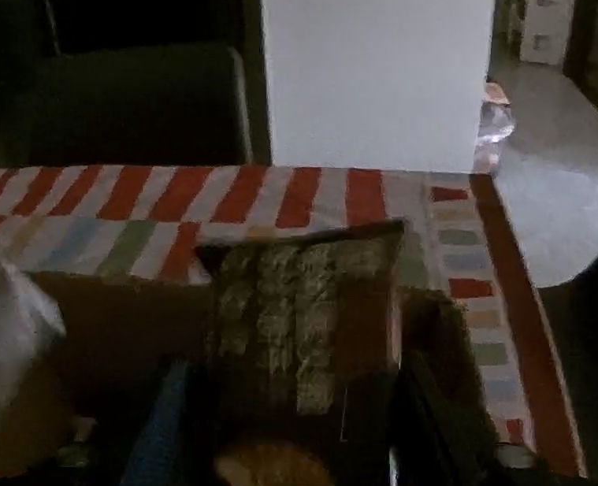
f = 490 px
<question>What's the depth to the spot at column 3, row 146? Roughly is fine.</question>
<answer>1675mm</answer>
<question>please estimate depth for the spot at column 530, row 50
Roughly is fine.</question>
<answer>2924mm</answer>
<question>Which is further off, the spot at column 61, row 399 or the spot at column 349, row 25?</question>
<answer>the spot at column 349, row 25</answer>
